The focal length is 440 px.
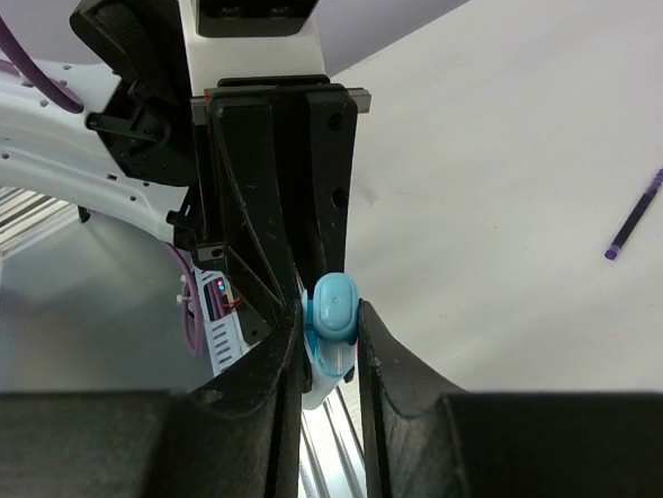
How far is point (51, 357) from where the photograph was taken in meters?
0.597

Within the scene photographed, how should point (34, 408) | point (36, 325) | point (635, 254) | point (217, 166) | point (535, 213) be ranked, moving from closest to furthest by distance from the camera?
point (34, 408), point (217, 166), point (635, 254), point (535, 213), point (36, 325)

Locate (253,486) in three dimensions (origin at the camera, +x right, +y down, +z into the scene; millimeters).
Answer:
(-11, 34, 63)

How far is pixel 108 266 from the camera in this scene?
0.642 metres

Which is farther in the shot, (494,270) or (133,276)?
(133,276)

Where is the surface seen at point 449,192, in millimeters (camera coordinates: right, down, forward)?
(136, -65, 505)

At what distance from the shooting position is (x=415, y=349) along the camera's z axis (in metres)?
0.434

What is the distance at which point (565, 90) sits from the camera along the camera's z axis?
514 millimetres

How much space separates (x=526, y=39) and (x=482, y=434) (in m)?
0.654

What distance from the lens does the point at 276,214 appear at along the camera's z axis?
183 mm

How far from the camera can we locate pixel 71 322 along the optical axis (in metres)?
0.614

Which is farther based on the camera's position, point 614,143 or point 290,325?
point 614,143

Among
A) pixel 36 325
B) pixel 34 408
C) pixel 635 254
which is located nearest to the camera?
pixel 34 408

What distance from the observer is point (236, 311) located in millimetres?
519

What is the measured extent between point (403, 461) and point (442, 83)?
0.598 m

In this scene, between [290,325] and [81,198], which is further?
[81,198]

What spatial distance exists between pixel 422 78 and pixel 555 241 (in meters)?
0.298

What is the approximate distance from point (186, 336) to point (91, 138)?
0.292 metres

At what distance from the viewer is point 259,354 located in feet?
0.325

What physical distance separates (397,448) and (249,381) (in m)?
0.032

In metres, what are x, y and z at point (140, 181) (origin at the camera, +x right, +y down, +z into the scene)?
(-0.175, -0.061, 0.402)

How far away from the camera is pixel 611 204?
43.4 cm

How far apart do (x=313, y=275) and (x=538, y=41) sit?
1.749 ft
